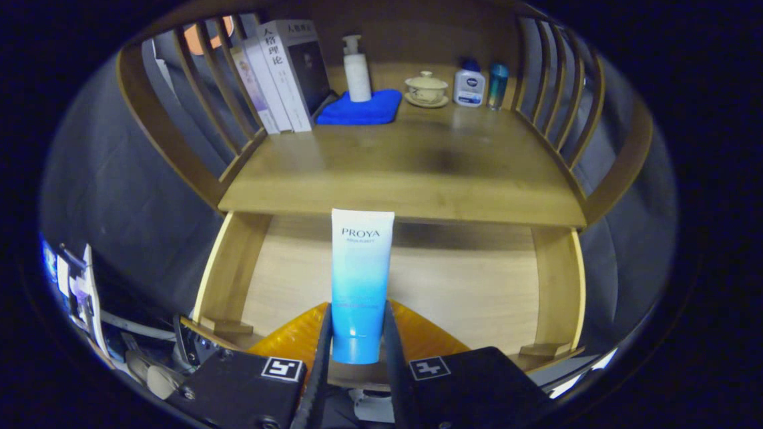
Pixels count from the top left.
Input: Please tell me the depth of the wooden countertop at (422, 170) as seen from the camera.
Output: approx. 25.4cm
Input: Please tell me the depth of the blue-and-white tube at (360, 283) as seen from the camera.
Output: approx. 11.8cm
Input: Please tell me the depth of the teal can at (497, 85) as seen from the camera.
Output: approx. 28.7cm
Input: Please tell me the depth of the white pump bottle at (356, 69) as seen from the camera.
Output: approx. 31.3cm
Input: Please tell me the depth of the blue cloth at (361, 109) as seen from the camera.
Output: approx. 34.9cm
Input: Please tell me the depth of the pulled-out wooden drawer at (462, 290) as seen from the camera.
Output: approx. 27.3cm
